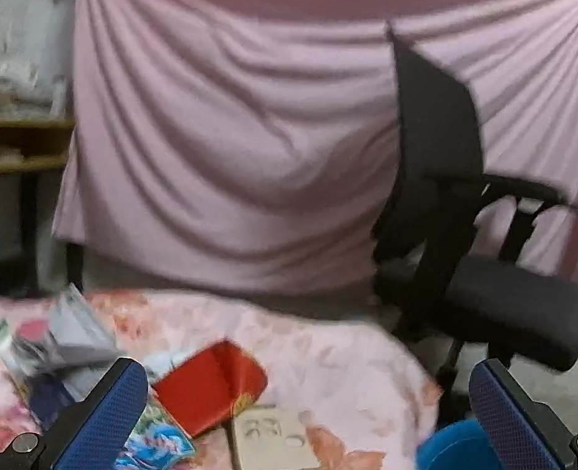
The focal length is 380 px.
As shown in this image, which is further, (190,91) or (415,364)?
(190,91)

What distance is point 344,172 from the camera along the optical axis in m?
1.038

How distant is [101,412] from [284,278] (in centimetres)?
104.9

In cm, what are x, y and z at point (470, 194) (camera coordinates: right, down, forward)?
(26.0, -6.1, 50.6)

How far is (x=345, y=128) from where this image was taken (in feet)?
3.374

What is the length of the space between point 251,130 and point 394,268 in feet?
1.930

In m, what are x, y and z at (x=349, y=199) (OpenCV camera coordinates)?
(0.168, -0.098, 1.054)

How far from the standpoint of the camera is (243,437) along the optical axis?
22.7 centimetres

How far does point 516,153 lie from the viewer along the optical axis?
0.962 metres

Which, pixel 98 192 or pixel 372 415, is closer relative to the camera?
pixel 372 415

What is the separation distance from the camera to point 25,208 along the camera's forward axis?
132.1cm

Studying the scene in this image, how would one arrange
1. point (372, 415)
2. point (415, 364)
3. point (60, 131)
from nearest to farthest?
point (372, 415)
point (415, 364)
point (60, 131)

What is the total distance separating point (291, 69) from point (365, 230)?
502mm

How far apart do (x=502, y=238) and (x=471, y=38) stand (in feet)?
1.972

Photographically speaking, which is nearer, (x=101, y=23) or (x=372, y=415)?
(x=372, y=415)

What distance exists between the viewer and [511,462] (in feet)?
0.231

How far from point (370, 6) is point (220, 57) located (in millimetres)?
463

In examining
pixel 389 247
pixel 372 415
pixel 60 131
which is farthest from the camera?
pixel 60 131

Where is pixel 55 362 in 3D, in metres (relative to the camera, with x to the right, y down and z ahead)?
(-0.144, 0.076, 0.193)

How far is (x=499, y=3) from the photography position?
873 mm

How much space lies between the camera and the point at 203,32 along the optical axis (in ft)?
3.386

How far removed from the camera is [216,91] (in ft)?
3.509

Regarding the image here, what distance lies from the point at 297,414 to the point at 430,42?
3.471 feet
